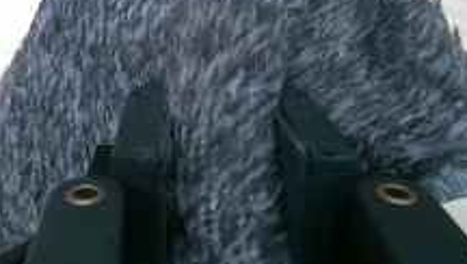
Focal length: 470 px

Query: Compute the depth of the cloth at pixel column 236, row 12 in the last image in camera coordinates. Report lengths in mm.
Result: Close to 94mm.
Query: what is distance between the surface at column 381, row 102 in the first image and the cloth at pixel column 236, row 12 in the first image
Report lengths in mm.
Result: 40mm
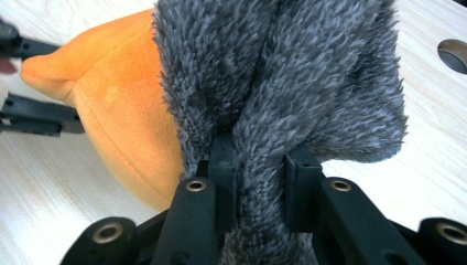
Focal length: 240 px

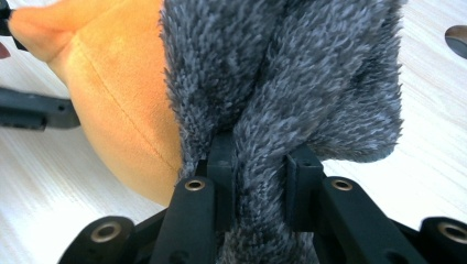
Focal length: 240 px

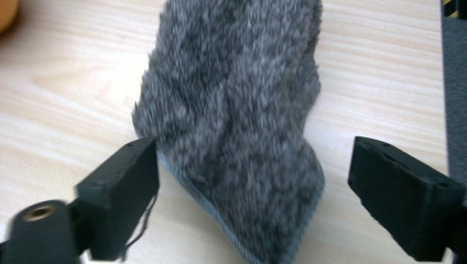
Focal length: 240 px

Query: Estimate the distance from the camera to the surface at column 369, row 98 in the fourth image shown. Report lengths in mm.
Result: 170mm, roughly.
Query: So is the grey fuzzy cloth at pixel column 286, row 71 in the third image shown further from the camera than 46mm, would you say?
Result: Yes.
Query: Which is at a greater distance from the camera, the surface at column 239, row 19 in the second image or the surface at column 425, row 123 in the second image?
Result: The surface at column 425, row 123 in the second image sits farther back.
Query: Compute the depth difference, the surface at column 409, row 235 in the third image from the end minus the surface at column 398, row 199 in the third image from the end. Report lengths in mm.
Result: Close to -132mm.
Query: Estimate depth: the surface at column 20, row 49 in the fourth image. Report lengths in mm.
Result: It's about 202mm away.
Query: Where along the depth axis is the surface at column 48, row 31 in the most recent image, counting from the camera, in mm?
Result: Maybe 209mm.
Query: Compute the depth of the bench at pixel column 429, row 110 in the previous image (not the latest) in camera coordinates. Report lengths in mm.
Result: That's 218mm.
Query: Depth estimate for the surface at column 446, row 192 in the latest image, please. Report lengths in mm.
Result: 61mm or so.
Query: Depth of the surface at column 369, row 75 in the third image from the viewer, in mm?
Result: It's roughly 95mm from the lens.
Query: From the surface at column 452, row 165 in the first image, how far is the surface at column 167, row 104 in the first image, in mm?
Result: I get 62mm.
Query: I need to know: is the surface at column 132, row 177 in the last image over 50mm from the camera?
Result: Yes.
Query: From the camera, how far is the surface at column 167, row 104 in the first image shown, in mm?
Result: 93mm or so.
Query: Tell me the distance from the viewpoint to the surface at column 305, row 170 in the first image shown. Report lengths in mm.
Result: 77mm, roughly.
